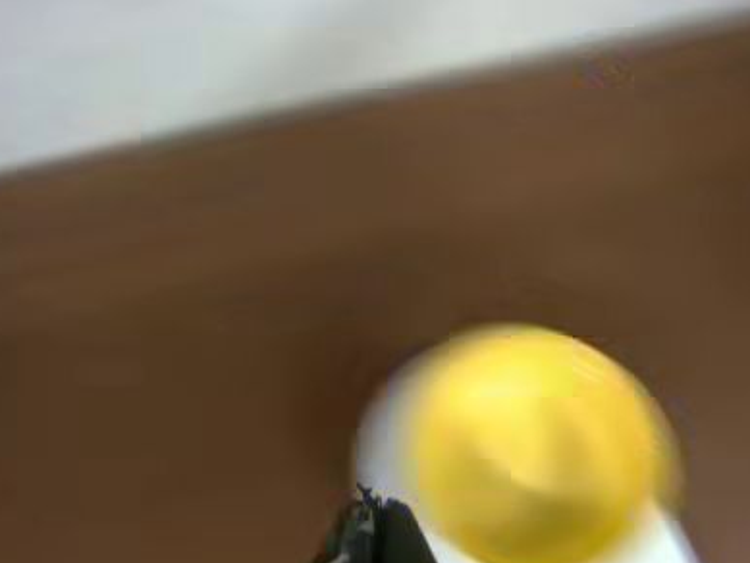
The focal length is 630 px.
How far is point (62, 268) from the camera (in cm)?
44.4
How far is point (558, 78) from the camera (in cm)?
52.6
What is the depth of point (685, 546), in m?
0.344
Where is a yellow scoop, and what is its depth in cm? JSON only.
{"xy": [538, 448], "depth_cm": 33.1}
